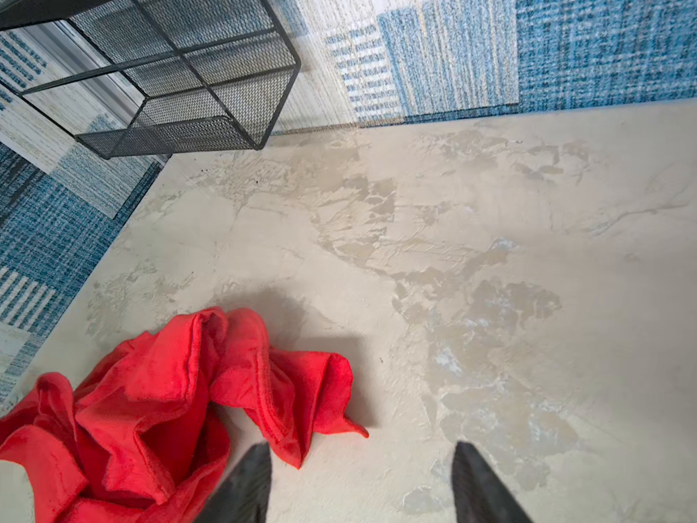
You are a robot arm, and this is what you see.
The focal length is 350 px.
**please estimate depth for point column 463, row 229
A: 0.114 m
B: 0.188 m
C: 0.311 m**
C

**How far is point column 345, row 226 from me, looking through this camera?
A: 0.227 m
B: 1.036 m
C: 0.376 m
D: 0.624 m**
C

**How far back from the lens is point column 538, row 222?
A: 0.284 m
B: 0.082 m
C: 0.152 m
D: 0.044 m**
A

**Work out how far point column 83, row 258 is from the camera's viewpoint.
A: 0.215 m
B: 1.063 m
C: 0.367 m
D: 0.625 m**
D

